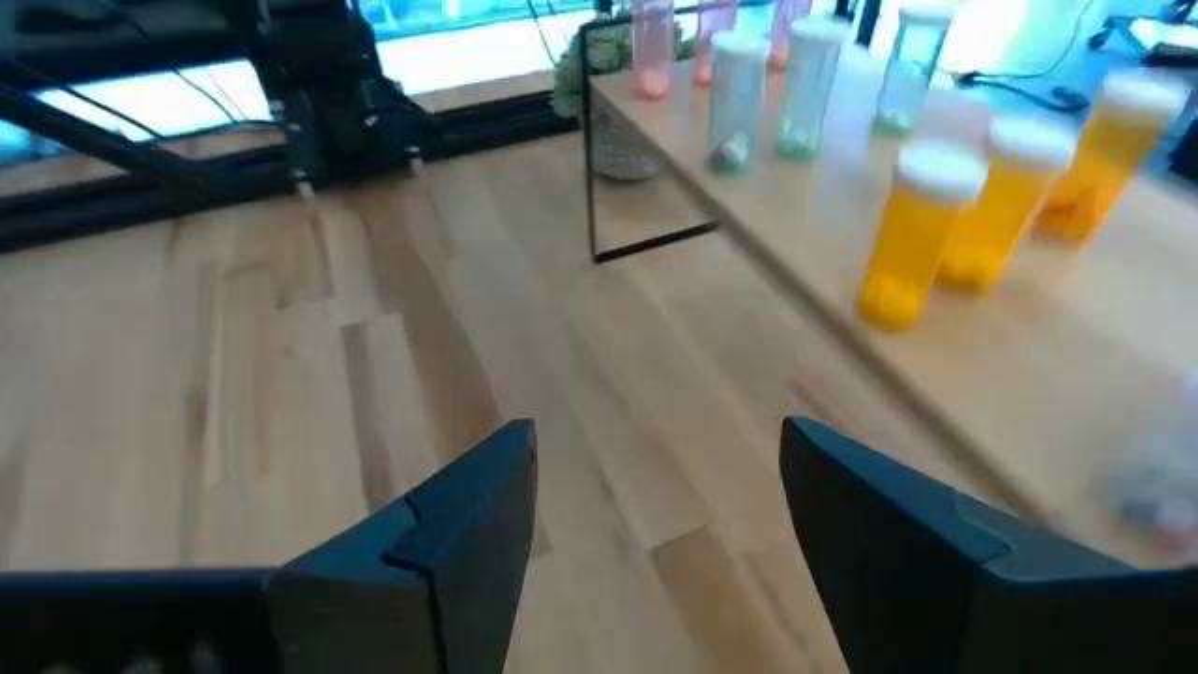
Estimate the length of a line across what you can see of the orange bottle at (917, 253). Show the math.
Physical size ≈ 6.5 cm
Edge pixels: (896, 330), (949, 142)
Apparent size = √((949 − 896)² + (330 − 142)²) = 195 px
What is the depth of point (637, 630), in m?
0.291
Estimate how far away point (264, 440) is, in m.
0.375
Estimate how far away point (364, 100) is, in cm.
57.6
